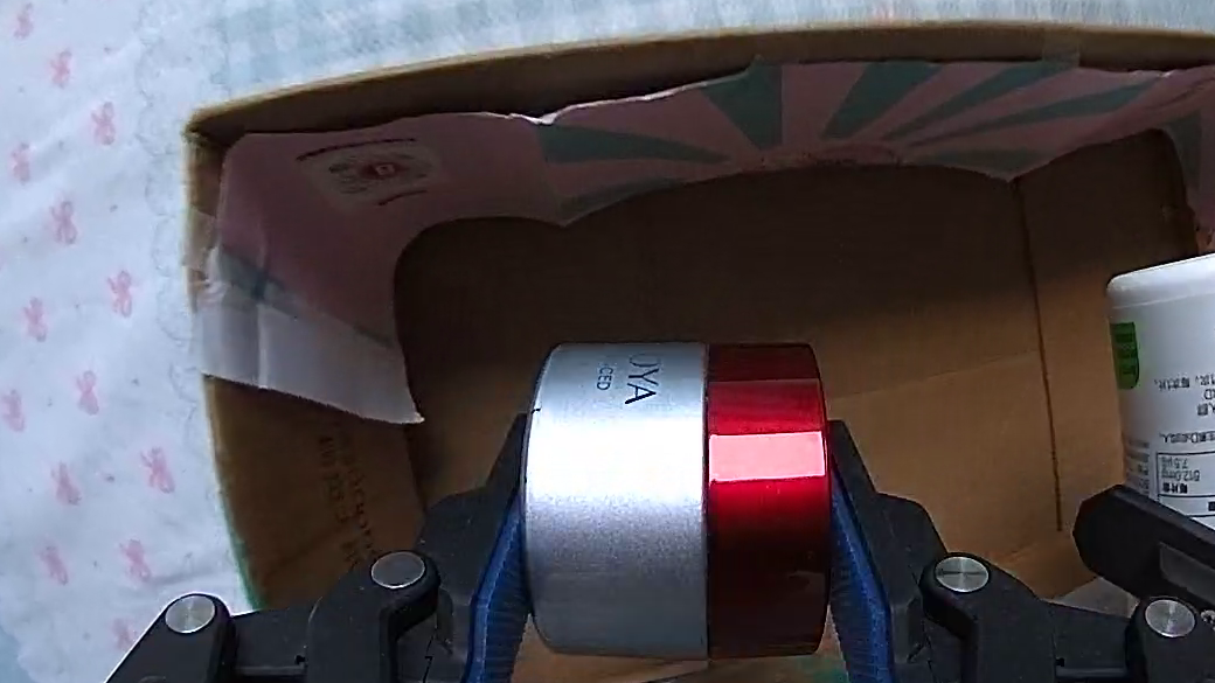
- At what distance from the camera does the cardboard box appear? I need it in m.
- 0.222 metres
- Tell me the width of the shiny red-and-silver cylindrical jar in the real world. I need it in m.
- 0.042 metres
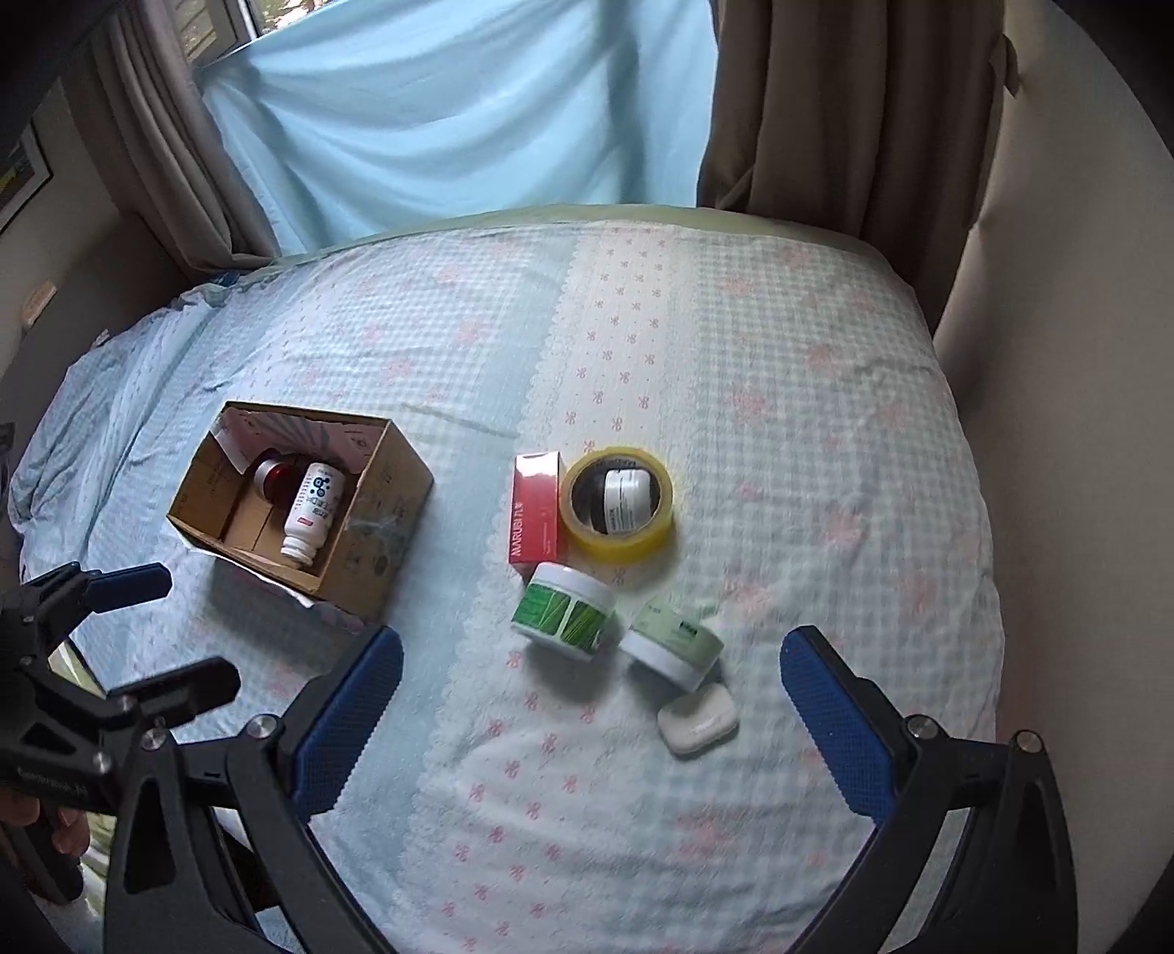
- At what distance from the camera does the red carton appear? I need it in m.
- 0.387 metres
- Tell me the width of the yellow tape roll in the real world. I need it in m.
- 0.091 metres
